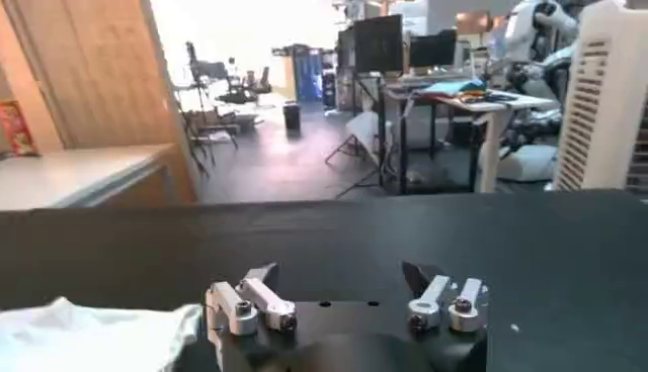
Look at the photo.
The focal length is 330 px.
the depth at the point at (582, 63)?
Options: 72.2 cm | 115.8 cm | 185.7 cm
115.8 cm
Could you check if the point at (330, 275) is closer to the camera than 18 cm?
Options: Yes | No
No
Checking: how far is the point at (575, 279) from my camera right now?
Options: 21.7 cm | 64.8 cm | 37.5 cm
37.5 cm
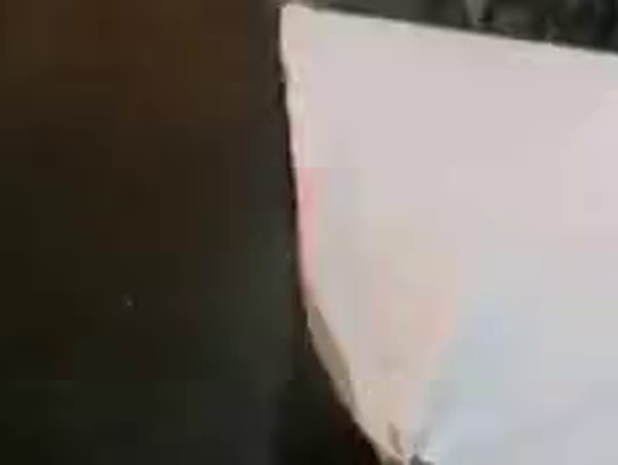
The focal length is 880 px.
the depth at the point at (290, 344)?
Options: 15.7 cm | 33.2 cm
33.2 cm
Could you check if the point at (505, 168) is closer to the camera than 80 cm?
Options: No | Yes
Yes
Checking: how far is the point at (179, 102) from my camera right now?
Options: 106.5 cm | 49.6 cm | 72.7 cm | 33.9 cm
49.6 cm
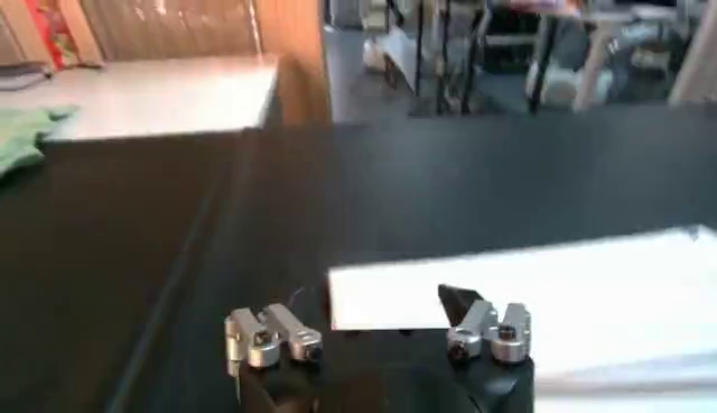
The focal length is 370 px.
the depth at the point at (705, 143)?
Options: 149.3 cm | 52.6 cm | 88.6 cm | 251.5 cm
52.6 cm
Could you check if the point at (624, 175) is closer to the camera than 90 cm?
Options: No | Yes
Yes
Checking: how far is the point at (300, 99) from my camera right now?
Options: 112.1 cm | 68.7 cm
112.1 cm
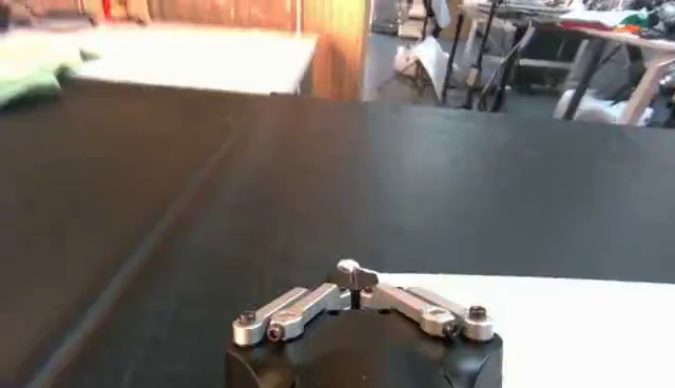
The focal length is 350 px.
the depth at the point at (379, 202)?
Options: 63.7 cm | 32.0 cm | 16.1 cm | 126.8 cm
32.0 cm
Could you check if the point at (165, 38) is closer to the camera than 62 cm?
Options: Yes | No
No
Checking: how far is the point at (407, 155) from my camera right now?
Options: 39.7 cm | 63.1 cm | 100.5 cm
39.7 cm
